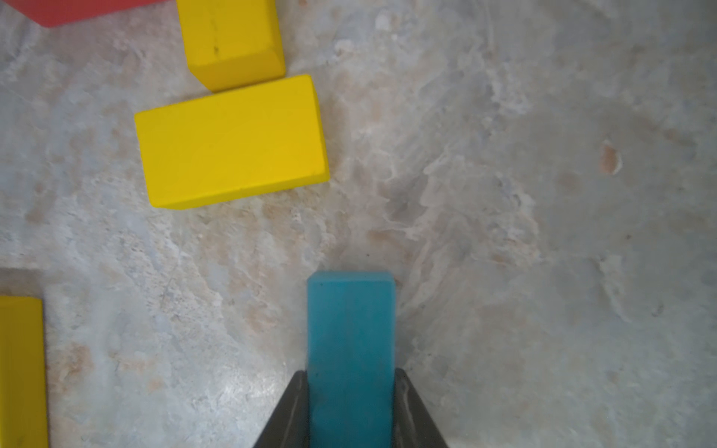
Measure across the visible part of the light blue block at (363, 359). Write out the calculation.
Actual span ~ 2.8 cm
Endpoints: (308, 359), (394, 360)
Apparent span = sqrt((394 - 308)**2 + (360 - 359)**2) = 86 px
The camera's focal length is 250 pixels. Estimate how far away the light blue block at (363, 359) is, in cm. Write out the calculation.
Distance = focal length * actual span / apparent span = 250 * 2.8 / 86 = 8.1 cm
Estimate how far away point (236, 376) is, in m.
0.102
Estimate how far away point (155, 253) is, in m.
0.102
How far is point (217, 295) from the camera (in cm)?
10.1
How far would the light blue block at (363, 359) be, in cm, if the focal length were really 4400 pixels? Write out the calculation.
Distance = focal length * actual span / apparent span = 4400 * 2.8 / 86 = 143.3 cm
